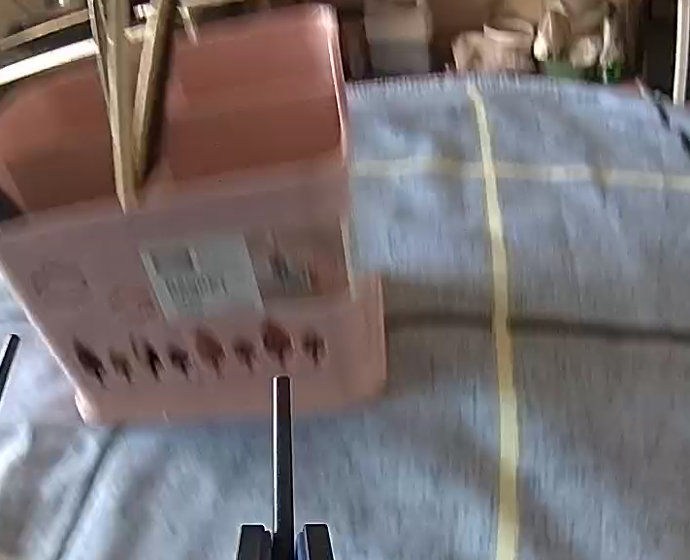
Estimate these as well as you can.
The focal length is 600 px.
Question: How far is the spot at (627, 444) away from the spot at (456, 26) in cm?
Answer: 146.1 cm.

Question: What is the distance between the camera and the spot at (632, 492) in cm?
Answer: 19.0 cm.

Question: how far away is the spot at (377, 395) from the camera in this shot
Answer in cm.
Answer: 24.6 cm.

Question: How much farther off is the spot at (456, 26) than the spot at (627, 444) in cm?
Answer: 125.1 cm.

Question: i need the depth for the spot at (597, 486)
Answer in cm.
Answer: 19.4 cm.

Question: Compared with the spot at (686, 68), is the spot at (115, 379) farther from the camera? (yes/no)
Answer: No.

Question: If you measured straight from the spot at (115, 379) to the spot at (632, 492) with a ruler, what would you get in cm?
Answer: 21.6 cm.

